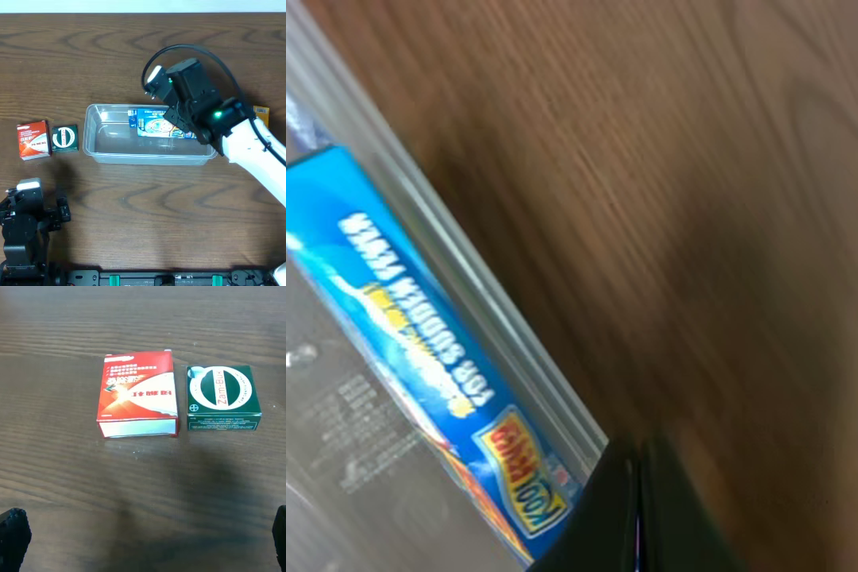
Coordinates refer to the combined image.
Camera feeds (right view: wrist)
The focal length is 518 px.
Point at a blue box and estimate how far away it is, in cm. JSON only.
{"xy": [396, 344], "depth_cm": 13.1}
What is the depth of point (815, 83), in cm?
33.8
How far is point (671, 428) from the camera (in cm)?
27.6
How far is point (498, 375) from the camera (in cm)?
13.9
